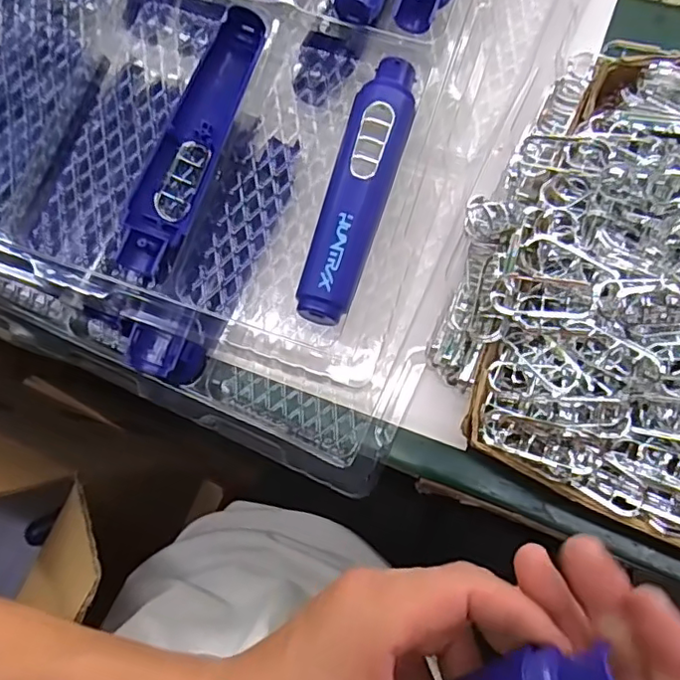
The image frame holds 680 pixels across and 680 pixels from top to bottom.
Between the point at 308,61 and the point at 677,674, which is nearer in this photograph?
the point at 677,674

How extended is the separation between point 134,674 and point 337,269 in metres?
0.22

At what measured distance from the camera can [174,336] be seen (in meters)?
0.36

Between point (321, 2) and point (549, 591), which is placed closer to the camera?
point (549, 591)

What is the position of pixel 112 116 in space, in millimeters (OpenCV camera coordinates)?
(-145, -143, 373)

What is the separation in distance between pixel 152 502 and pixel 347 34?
615 mm

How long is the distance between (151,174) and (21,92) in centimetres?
11.2

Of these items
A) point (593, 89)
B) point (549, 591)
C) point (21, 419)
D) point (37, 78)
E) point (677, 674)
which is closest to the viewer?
point (677, 674)

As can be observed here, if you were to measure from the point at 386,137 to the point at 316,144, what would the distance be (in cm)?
4.8

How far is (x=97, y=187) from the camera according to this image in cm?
36.6

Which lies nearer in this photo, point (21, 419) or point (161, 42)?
point (161, 42)

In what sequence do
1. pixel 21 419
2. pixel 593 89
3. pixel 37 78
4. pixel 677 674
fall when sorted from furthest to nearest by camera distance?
1. pixel 21 419
2. pixel 37 78
3. pixel 593 89
4. pixel 677 674

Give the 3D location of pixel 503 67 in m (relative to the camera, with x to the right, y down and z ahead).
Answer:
(0.108, -0.181, 0.386)

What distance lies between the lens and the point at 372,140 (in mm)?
345

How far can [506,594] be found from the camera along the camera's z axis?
8.86 inches

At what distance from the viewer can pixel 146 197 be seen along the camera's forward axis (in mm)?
350

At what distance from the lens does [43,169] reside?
0.37 m

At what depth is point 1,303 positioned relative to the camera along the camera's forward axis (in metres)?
0.40

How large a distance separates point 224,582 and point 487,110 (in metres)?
0.40

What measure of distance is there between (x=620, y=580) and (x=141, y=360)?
0.900 feet

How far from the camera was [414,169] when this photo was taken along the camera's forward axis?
1.212 ft

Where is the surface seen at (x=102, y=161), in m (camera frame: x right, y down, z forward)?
(-0.150, -0.113, 0.368)

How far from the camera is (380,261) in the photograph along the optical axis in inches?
14.76
